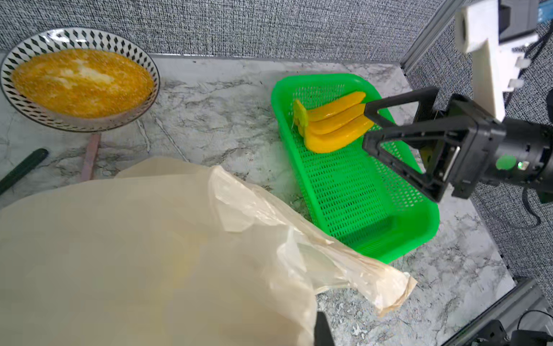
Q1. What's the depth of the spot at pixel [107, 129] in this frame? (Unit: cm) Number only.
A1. 43

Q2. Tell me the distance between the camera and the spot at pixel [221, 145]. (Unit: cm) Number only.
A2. 50

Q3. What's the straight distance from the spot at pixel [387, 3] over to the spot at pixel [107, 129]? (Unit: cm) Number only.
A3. 68

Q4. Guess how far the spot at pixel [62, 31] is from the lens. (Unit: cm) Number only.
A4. 47

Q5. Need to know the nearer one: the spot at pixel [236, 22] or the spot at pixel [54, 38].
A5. spot at pixel [54, 38]

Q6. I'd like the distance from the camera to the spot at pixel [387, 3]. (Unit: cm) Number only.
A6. 61

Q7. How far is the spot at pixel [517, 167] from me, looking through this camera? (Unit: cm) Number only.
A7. 19

